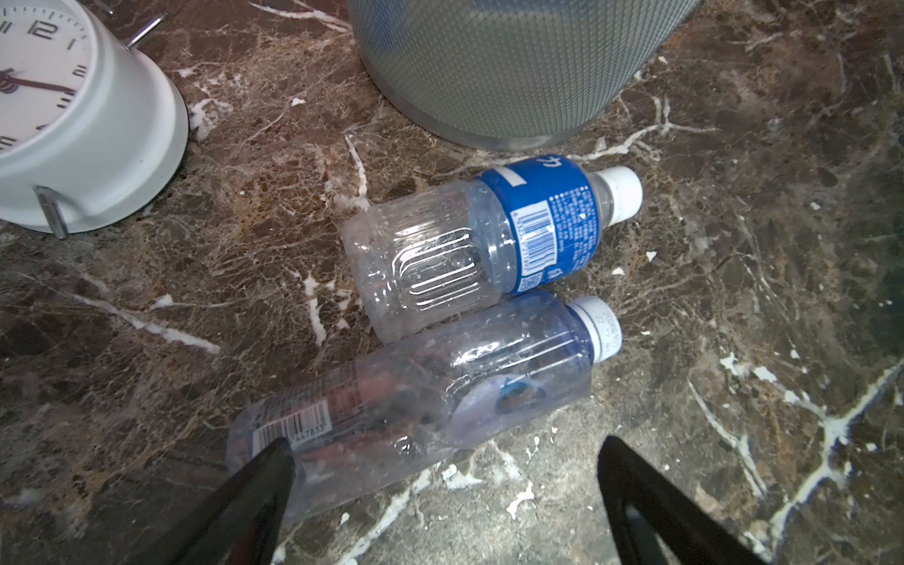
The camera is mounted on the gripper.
With a gradient filter shading the upper part of the frame, which of the blue-labelled bottle at pixel [447, 248] or the white clock receives heavier shading?
[A] the blue-labelled bottle
[B] the white clock

B

To hold on to the white clock with a single half-width crop, which side should I cut away, left or right?
[A] right
[B] left

A

Is pulling the white clock to the left in the photo a way to move it away from the blue-labelled bottle at pixel [447, 248]?
[A] yes
[B] no

A

